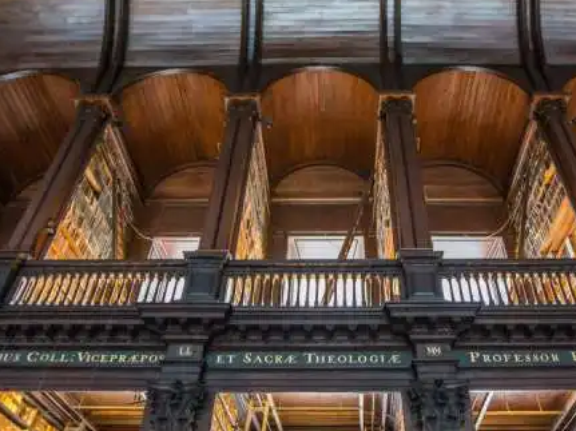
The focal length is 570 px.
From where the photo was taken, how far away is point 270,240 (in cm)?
1087

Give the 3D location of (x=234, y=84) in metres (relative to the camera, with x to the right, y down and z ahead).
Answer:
(-0.86, -2.15, 9.75)

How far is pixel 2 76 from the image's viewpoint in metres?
10.1

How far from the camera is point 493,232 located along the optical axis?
1066cm

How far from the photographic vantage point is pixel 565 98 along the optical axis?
9.04 meters

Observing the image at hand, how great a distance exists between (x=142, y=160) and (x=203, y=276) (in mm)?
5123

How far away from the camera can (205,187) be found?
11.7 m

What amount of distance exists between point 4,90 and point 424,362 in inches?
339

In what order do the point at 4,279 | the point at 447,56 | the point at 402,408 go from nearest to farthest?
the point at 402,408 → the point at 4,279 → the point at 447,56

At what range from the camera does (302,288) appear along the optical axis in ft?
24.6

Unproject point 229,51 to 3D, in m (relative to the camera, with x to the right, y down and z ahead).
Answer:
(-0.98, -2.78, 10.09)

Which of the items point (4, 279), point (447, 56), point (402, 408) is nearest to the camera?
point (402, 408)

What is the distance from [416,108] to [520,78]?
6.33 ft

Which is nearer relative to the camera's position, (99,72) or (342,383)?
(342,383)

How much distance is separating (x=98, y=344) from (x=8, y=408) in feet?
5.40

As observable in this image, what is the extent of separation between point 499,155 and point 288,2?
4.90 metres

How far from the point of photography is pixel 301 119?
11010mm

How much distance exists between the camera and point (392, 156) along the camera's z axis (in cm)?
844

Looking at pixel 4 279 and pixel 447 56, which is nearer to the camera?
pixel 4 279

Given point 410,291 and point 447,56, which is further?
point 447,56

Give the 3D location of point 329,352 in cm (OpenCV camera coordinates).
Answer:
(48, 157, 642)

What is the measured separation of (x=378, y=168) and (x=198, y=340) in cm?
453

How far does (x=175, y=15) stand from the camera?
10.1 metres
